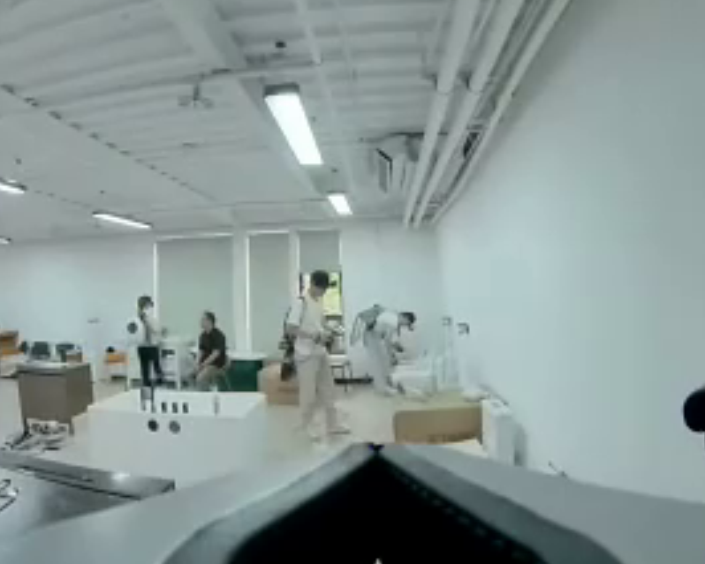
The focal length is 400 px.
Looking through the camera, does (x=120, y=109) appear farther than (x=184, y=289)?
No

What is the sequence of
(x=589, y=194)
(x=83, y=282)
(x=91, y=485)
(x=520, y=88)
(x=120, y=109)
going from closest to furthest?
(x=91, y=485)
(x=589, y=194)
(x=520, y=88)
(x=120, y=109)
(x=83, y=282)

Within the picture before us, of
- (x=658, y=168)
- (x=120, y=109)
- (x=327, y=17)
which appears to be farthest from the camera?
(x=120, y=109)

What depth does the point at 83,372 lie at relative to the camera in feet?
14.133

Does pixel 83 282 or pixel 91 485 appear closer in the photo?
pixel 91 485

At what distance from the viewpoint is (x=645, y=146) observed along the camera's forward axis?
1.118 m

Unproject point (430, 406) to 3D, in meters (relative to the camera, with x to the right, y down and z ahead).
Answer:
(0.589, 0.956, 2.972)

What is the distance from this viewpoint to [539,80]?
1864 mm

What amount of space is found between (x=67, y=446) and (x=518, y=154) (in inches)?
192.15

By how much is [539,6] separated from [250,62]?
5.485 ft

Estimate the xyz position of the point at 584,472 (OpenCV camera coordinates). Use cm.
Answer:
(108.5, 92.4, 165.5)

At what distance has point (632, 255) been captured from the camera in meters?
1.275

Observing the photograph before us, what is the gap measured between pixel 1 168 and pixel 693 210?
5.295 m

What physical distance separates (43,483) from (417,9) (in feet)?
7.654

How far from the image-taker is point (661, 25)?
89.5 centimetres

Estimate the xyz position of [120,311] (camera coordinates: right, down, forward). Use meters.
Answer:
(-2.862, 0.391, 4.601)

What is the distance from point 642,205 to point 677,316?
0.402 m

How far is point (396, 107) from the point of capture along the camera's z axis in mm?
2895

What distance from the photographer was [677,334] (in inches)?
41.47

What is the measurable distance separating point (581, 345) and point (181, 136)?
340.8cm

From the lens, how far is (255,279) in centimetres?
466.7

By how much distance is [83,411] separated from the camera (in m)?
4.215

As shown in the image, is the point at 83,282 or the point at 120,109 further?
the point at 83,282
